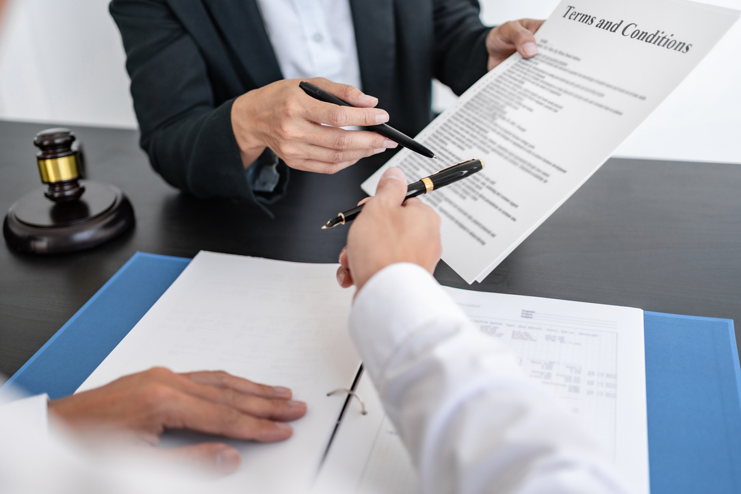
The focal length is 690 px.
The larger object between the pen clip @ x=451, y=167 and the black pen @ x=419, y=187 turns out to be the black pen.
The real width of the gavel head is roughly 4.1 centimetres.
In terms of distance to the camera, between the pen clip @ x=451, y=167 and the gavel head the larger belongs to the gavel head.
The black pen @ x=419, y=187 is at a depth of 53.1 centimetres.
